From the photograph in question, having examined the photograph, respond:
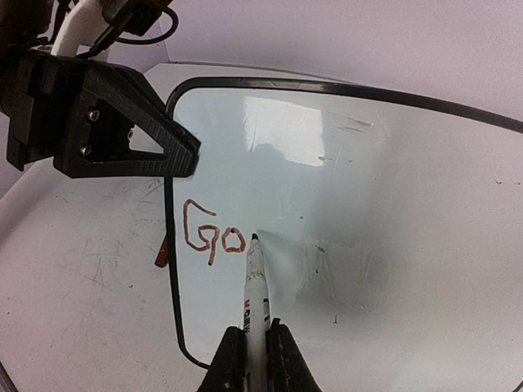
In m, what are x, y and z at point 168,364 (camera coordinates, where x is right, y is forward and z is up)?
(-0.081, 0.224, -0.156)

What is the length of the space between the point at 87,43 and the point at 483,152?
226mm

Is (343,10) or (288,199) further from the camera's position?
(343,10)

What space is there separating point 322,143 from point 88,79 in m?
0.12

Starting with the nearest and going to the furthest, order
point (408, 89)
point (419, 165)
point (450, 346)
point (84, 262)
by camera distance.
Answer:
1. point (419, 165)
2. point (450, 346)
3. point (84, 262)
4. point (408, 89)

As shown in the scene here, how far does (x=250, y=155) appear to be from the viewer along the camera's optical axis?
0.14 meters

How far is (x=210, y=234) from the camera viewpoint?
0.16 m

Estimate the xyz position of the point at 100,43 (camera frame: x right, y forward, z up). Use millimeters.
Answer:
(-95, 137, 95)

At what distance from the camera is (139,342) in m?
0.24

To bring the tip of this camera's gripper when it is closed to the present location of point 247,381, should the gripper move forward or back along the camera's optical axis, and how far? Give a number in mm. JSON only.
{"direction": "back", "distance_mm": 22}

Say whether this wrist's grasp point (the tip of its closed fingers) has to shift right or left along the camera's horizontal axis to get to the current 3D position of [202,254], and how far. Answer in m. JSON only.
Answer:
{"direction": "left", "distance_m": 0.034}

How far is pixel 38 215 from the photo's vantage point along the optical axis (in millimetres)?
373

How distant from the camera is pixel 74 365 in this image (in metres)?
0.22

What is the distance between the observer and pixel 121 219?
1.143 feet

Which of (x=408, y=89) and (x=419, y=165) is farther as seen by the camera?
(x=408, y=89)

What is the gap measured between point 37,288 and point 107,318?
5.26 inches

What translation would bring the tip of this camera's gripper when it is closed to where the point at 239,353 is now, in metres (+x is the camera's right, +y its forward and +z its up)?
(-0.007, -0.016, 0.003)

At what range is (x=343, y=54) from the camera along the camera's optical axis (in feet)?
1.74

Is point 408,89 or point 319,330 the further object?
point 408,89

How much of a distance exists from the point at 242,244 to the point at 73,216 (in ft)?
1.11

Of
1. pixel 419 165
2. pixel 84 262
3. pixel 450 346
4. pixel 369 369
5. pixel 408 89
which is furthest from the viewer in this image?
pixel 408 89

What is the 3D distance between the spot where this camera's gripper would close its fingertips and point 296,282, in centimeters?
6.2

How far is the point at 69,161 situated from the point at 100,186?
0.30 m

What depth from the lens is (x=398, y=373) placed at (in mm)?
152

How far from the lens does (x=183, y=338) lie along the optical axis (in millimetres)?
196

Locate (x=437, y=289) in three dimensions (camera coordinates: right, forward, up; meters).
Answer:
(0.101, 0.129, -0.051)

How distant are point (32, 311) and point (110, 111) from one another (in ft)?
1.00
